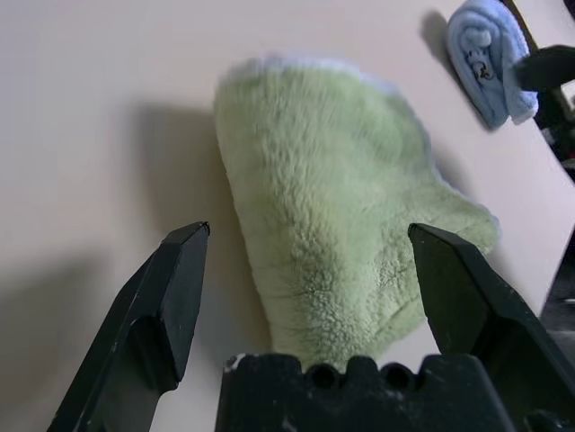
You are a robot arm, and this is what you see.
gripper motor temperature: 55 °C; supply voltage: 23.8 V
Query: Seen from the camera, which is farther off, the point at <342, 265> or the point at <198, 143>? Answer in a sentence.
Result: Of the point at <342, 265> and the point at <198, 143>, the camera is farther from the point at <198, 143>.
Query: Which is at a greater distance from the camera, the point at <210, 138> or the point at <257, 180>? Answer in a sentence.
Result: Ranking the point at <210, 138> and the point at <257, 180> by depth, the farther comes out as the point at <210, 138>.
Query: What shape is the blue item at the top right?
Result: Rolled or folded bundle
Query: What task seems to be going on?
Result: Picking up or folding a cloth
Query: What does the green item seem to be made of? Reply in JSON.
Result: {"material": "fluffy fabric"}
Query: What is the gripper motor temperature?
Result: The gripper motor temperature is 55 °C.
